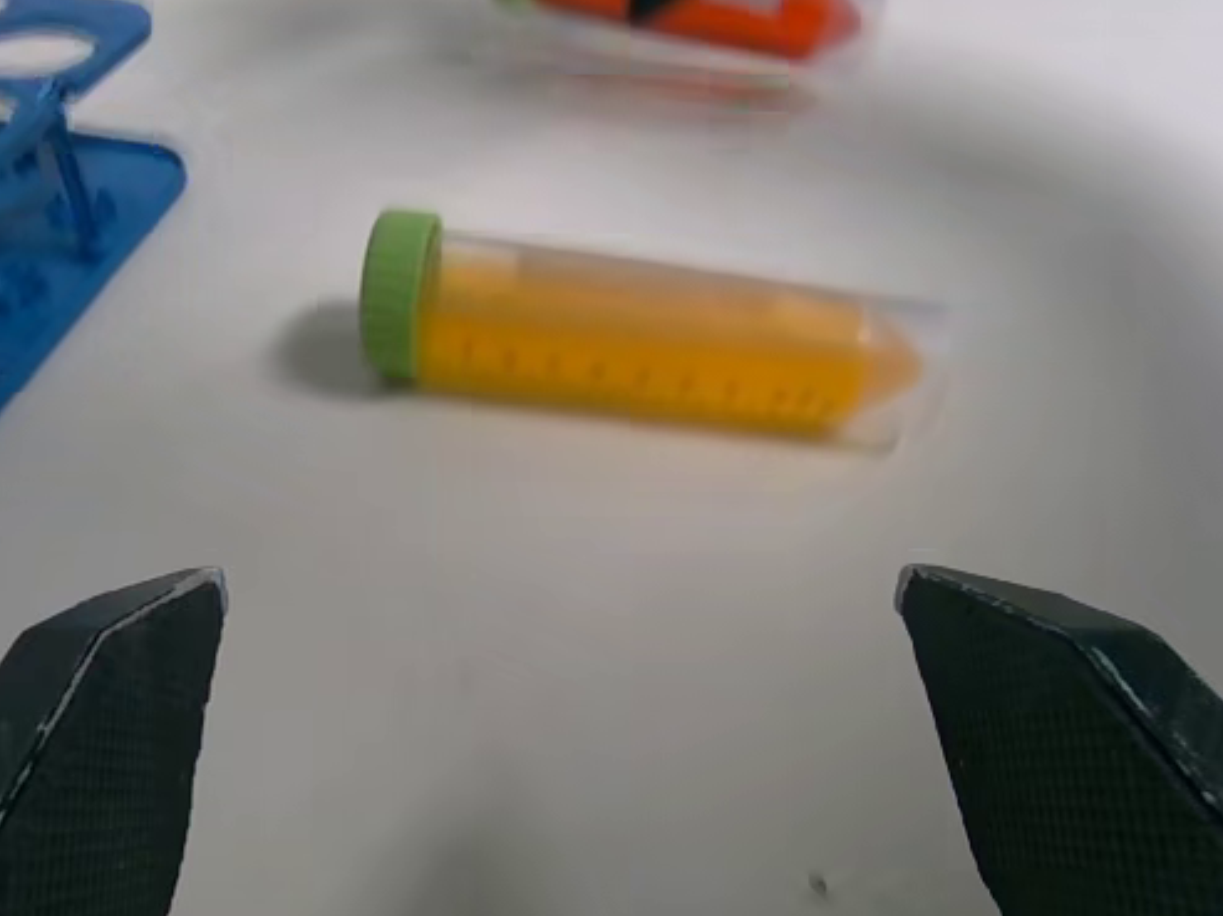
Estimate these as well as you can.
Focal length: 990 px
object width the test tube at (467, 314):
31 millimeters.
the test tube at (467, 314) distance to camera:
195 millimeters.
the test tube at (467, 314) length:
119 millimeters.
